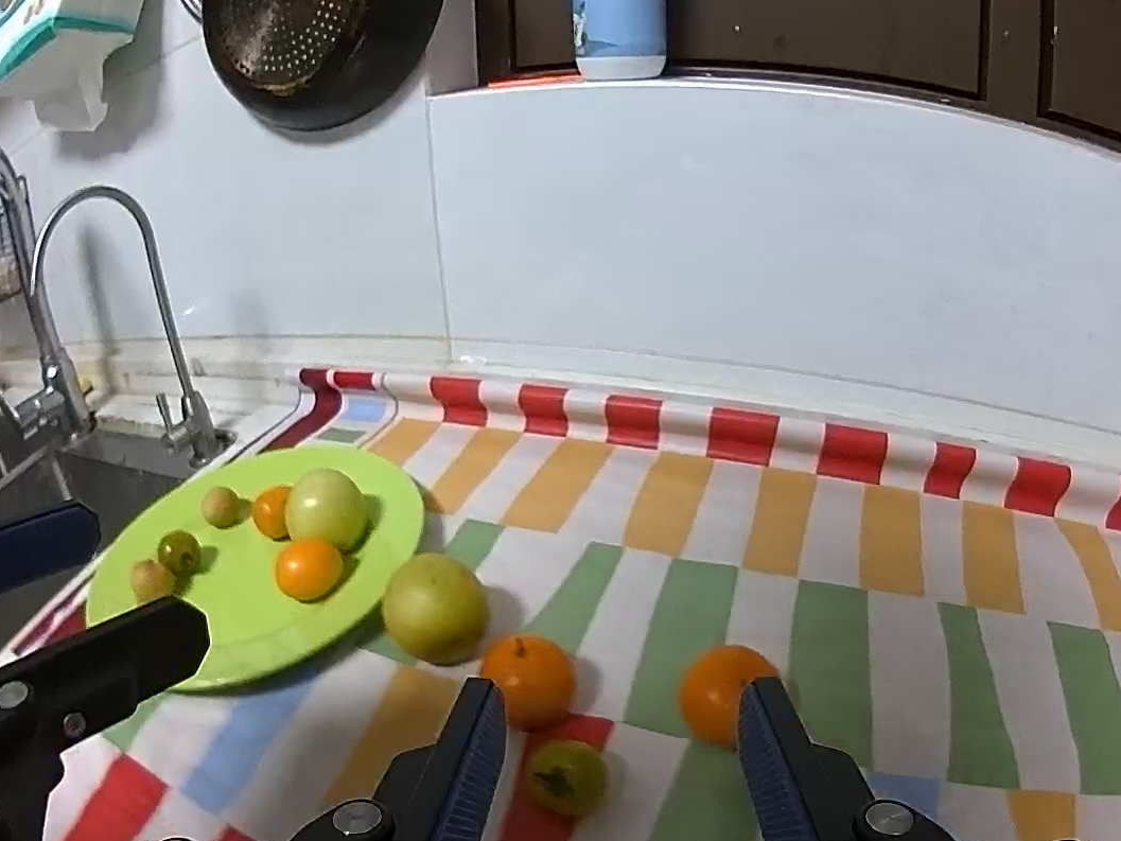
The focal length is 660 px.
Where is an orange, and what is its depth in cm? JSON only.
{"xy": [708, 695], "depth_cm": 24.4}
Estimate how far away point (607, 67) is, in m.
0.341
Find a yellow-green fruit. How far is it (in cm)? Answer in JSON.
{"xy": [567, 771], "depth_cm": 22.1}
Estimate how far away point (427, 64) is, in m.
0.355
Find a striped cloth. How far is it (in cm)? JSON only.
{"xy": [1027, 666], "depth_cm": 27.9}
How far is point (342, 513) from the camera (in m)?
0.337
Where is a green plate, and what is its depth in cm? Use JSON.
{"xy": [261, 632], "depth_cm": 29.9}
